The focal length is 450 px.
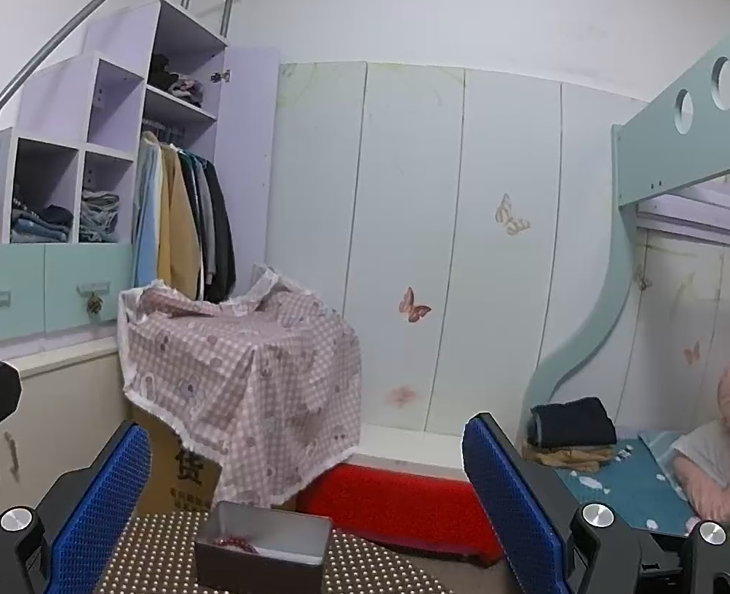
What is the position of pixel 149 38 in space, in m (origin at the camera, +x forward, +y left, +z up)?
(1.255, 0.716, 0.920)

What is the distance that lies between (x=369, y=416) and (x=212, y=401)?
35.52 inches

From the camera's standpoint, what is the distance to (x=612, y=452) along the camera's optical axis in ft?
4.556

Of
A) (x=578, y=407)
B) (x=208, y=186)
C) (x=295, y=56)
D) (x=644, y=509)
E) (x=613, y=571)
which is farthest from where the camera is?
(x=295, y=56)

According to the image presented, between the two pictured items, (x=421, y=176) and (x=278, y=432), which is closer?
(x=278, y=432)

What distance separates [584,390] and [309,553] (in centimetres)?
147.8

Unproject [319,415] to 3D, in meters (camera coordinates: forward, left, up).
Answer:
(1.402, 0.142, -0.379)

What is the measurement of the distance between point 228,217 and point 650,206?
1.726 meters

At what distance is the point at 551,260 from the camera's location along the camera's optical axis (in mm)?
1643

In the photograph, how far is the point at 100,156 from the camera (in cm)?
119.1

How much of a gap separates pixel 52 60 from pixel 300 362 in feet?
4.835

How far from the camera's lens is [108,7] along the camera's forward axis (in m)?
1.415

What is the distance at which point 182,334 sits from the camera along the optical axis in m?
1.138

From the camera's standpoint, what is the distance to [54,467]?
0.906 m

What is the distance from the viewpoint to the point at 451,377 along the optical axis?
5.777 feet

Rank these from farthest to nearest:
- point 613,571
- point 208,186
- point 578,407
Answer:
1. point 208,186
2. point 578,407
3. point 613,571

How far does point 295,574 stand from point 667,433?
1.736 meters

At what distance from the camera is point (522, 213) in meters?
1.654

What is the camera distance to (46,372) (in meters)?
0.897

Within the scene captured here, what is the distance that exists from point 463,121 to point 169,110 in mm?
1160

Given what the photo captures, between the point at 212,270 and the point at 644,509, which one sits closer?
the point at 644,509

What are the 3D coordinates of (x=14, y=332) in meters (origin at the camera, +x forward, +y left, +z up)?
(0.882, 0.877, -0.086)

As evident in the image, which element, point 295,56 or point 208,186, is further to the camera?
point 295,56
